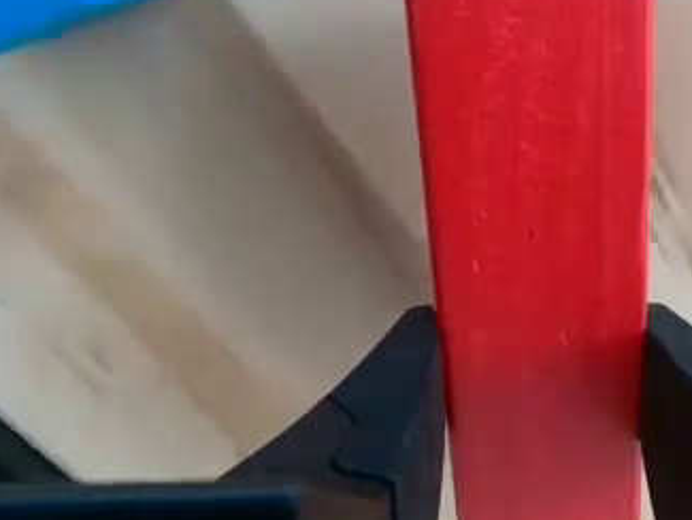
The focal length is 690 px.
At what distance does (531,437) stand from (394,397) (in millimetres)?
27

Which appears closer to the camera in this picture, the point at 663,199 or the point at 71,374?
the point at 663,199

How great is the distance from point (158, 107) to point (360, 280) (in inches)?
1.85

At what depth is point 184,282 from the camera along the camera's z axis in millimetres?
139

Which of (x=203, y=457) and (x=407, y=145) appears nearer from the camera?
(x=407, y=145)

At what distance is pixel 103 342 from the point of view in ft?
0.49

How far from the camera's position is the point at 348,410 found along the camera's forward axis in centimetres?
7.4

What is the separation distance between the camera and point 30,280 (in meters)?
0.14

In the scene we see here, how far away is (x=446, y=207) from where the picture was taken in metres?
0.08

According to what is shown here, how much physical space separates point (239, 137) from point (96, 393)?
0.07 m

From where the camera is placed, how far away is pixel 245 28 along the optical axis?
0.12m

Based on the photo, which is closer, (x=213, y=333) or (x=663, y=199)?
(x=663, y=199)

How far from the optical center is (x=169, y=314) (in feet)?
0.47

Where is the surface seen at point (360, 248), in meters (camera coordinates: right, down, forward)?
(0.003, -0.002, 0.131)

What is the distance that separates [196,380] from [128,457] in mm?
27

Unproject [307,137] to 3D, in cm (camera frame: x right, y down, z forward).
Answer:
(-0.6, -2.1, 12.2)

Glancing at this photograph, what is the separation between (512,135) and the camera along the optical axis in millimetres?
78
